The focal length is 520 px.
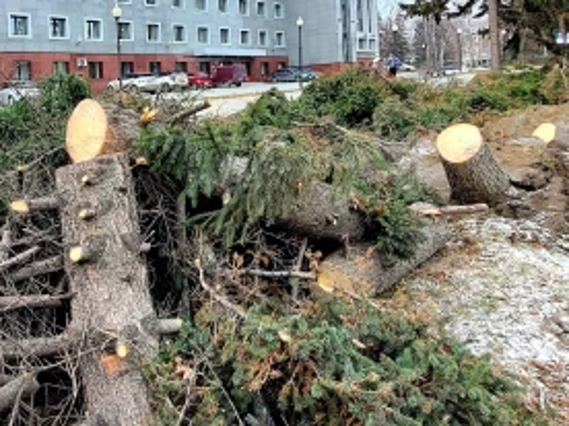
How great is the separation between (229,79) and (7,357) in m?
33.7

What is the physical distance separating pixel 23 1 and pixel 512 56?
23956mm

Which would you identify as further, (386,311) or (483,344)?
(483,344)

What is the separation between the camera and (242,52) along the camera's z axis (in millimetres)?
39526

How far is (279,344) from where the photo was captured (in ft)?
7.66

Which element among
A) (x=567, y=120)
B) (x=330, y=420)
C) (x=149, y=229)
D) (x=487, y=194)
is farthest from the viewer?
(x=567, y=120)

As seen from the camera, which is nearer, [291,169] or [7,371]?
[7,371]

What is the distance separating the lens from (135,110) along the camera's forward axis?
3346mm

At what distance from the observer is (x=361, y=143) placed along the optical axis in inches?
148

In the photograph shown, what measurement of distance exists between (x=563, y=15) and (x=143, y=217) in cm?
1968

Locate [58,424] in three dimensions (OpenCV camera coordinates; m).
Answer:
(-1.07, 0.97, 2.49)

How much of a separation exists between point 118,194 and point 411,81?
9.92 m

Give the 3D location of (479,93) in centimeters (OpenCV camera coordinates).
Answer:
(373, -247, 1095)

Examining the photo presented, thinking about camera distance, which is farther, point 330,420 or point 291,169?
point 291,169

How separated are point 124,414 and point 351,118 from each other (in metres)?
7.05

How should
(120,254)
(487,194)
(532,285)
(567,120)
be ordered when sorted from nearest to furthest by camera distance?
(120,254) → (532,285) → (487,194) → (567,120)

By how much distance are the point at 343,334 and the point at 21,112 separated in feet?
11.0

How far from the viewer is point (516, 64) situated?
18.3 metres

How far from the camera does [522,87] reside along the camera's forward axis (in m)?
11.7

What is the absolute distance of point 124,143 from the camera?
9.90 ft

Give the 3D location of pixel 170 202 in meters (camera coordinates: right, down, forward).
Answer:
(-0.75, -0.07, 3.30)

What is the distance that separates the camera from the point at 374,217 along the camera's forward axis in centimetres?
394

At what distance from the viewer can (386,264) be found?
3.96 meters
